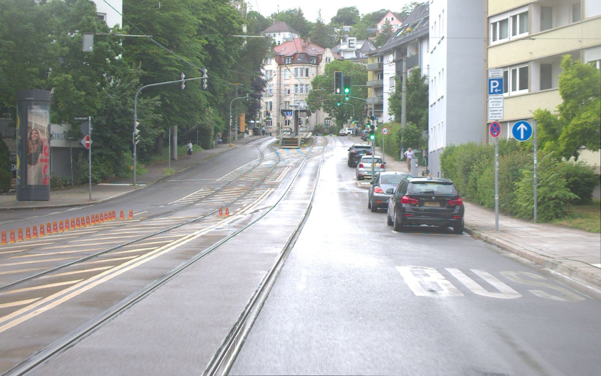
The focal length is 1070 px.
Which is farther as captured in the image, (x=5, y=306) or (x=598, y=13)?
(x=598, y=13)

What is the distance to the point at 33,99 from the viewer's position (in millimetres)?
46615

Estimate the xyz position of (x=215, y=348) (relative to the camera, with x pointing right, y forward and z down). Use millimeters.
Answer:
(-700, 9025, 1372)

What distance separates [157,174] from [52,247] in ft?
152

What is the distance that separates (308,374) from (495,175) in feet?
111

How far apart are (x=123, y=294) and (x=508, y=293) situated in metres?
4.81

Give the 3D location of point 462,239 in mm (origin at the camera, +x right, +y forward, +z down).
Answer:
(3688, 24172, 1243)

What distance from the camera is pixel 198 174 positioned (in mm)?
67756

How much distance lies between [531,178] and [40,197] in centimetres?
2240

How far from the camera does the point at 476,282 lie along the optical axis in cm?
1484

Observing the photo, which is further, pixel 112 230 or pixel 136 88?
pixel 136 88

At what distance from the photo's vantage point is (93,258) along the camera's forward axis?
1847 centimetres

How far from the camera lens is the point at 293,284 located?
14003 mm

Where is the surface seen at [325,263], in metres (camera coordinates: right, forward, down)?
(0.44, 17.31, 1.27)

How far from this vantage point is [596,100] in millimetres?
35955

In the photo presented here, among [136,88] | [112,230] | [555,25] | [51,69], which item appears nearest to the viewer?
[112,230]

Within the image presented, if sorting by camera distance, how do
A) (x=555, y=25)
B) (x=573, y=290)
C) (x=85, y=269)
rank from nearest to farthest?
(x=573, y=290), (x=85, y=269), (x=555, y=25)

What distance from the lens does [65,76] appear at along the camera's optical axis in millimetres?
52935

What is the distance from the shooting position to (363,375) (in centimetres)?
791

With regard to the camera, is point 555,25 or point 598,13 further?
point 555,25

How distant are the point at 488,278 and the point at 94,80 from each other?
41.7 meters

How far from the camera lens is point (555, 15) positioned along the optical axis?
51.9 metres

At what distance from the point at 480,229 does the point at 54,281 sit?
15326mm
